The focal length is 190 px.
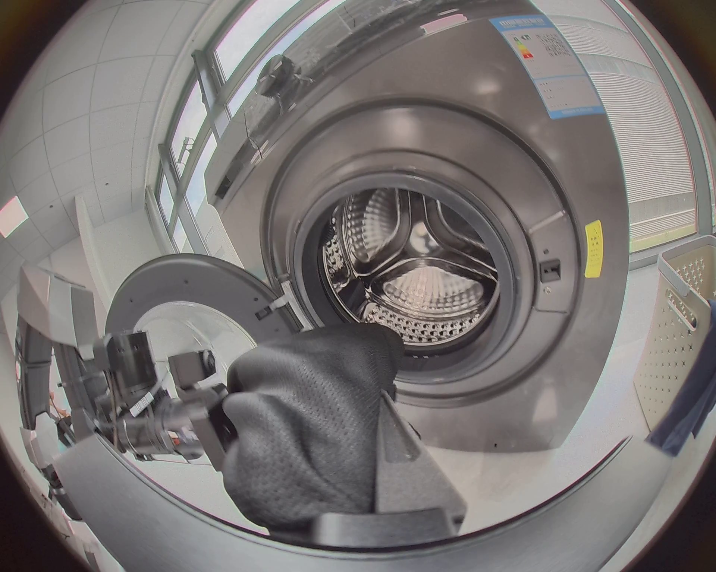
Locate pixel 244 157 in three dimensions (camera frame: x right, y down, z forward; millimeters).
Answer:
(-179, -199, 240)

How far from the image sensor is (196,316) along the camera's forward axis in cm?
26.9

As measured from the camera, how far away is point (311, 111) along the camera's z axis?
0.17 m

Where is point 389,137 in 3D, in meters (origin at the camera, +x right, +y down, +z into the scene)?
(0.030, -0.148, 0.164)

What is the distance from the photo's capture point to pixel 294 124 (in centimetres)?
18.6

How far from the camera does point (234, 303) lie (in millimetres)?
301

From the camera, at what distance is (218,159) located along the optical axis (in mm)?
270

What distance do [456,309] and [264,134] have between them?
569 millimetres

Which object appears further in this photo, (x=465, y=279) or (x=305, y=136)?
(x=465, y=279)

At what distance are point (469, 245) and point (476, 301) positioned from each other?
15.9 centimetres

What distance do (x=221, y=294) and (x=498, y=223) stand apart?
40.1cm

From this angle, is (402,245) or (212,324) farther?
(402,245)

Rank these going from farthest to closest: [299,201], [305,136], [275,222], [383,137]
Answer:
[275,222], [299,201], [305,136], [383,137]

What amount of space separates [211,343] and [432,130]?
409mm

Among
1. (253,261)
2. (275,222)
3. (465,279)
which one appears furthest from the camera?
(465,279)

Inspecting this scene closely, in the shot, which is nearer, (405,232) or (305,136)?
(305,136)

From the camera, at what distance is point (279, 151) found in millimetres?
214

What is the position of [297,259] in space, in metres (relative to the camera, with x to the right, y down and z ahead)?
(-0.097, -0.042, 0.296)

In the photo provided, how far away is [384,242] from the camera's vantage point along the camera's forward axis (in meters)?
0.54

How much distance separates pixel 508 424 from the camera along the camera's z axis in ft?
0.82

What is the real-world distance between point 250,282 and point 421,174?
0.31 metres

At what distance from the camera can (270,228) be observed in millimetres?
300

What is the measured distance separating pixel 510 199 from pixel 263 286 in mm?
376
